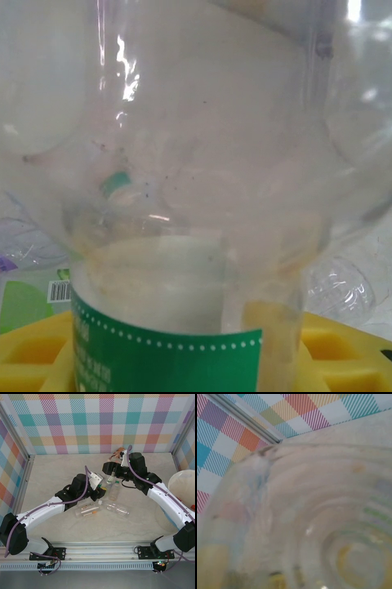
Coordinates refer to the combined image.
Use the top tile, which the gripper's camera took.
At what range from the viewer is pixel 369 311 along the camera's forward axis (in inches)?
12.54

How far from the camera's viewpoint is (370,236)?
368mm

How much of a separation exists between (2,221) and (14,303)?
0.261 ft

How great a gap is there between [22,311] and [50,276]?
0.099 feet

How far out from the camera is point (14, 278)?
239mm

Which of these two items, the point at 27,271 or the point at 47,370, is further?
the point at 27,271

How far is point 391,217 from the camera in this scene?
1.267 feet

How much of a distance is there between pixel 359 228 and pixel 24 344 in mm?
379

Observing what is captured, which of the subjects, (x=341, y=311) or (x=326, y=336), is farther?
(x=341, y=311)

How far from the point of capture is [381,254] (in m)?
0.356

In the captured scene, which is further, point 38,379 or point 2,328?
point 2,328

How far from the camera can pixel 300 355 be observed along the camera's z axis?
0.063m

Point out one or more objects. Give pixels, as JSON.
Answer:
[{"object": "green-labelled bottle", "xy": [188, 163]}]

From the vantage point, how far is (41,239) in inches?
10.60

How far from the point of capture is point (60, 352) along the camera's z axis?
0.061m

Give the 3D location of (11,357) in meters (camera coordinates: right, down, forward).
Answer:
(-0.036, 0.032, 0.060)

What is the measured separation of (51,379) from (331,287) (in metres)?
0.323

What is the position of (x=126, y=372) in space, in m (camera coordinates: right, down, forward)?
(-0.011, 0.029, 0.051)
